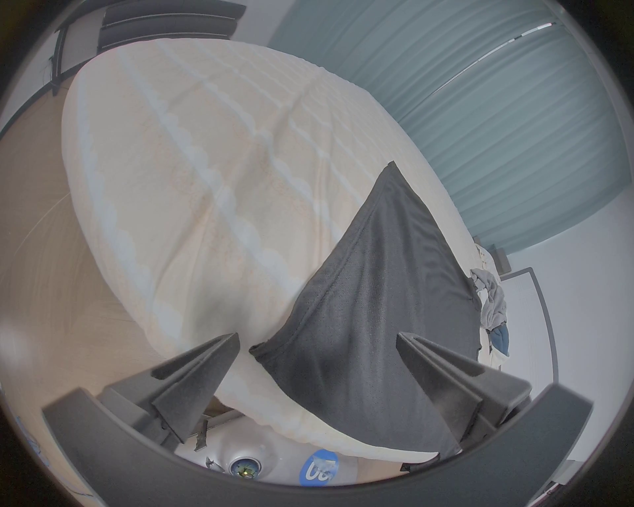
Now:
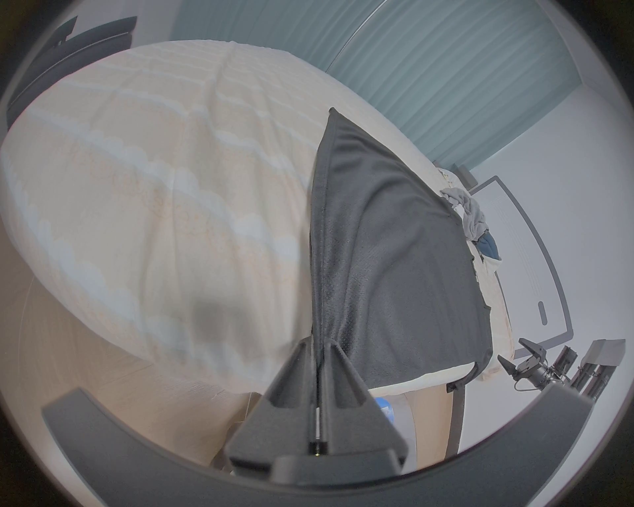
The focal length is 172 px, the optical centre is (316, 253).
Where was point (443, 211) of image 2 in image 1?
[466, 292]
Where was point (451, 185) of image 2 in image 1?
[484, 266]
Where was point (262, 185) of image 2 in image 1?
[294, 225]
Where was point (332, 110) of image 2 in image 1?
[390, 164]
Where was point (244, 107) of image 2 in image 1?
[307, 142]
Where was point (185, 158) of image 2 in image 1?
[237, 177]
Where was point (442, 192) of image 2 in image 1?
[471, 272]
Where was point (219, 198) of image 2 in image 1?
[252, 224]
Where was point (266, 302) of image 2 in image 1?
[255, 329]
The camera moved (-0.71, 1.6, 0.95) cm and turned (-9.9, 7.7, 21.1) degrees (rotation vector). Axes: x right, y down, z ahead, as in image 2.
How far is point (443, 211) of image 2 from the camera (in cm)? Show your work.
Same point in image 1: (466, 292)
Lens distortion: too large to triangulate
Estimated depth: about 41.6 cm
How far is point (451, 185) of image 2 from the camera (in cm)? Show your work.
Same point in image 1: (484, 266)
Lens distortion: too large to triangulate
Estimated depth: about 106.7 cm
